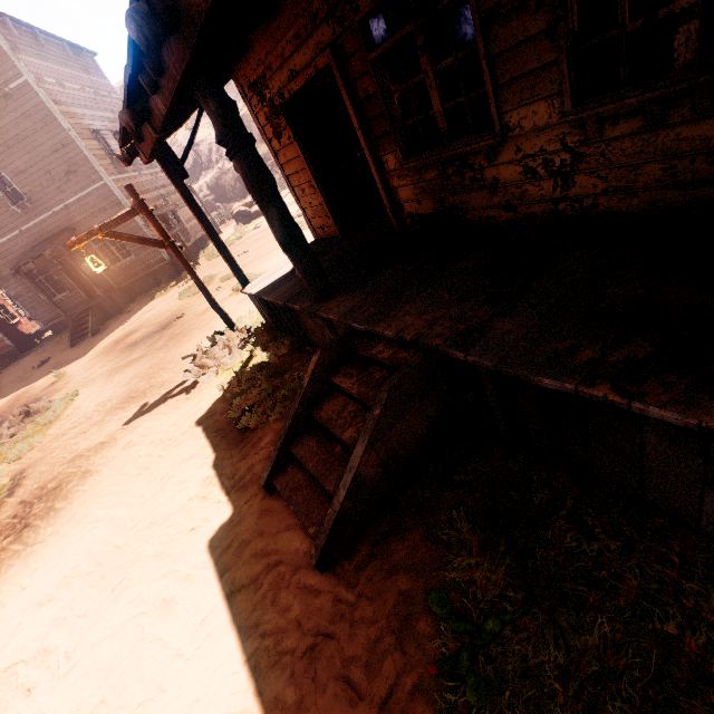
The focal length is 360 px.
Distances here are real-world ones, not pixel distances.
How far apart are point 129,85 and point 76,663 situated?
524 centimetres

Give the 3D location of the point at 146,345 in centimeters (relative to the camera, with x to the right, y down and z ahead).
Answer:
(-642, -36, 1090)

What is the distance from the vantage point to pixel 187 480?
4574mm

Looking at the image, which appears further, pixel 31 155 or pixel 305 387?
pixel 31 155

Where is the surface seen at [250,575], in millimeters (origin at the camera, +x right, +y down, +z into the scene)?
(-917, 1878, 3074)

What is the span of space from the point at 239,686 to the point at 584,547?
2458 millimetres

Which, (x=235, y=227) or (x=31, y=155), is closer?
(x=31, y=155)

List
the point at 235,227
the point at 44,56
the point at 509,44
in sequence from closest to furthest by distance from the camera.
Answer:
the point at 509,44
the point at 44,56
the point at 235,227

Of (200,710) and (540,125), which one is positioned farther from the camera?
(540,125)

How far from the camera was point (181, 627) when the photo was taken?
9.77 feet

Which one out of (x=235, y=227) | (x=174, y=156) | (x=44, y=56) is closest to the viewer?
(x=174, y=156)

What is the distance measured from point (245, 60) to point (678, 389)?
22.6 ft

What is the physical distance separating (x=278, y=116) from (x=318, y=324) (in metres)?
3.69

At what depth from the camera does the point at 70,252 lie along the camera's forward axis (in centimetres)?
1595

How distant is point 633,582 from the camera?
199 centimetres

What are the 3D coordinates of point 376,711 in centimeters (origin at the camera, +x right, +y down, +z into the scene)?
(11, 201, 203)

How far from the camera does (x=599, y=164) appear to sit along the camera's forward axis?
2.92 meters

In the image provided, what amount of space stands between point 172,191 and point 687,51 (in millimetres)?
25194

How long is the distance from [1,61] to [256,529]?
67.9 feet

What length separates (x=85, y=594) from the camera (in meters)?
3.75

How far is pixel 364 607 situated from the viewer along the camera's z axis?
2490 millimetres

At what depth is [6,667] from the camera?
11.3 feet

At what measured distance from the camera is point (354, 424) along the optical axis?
3.27 metres
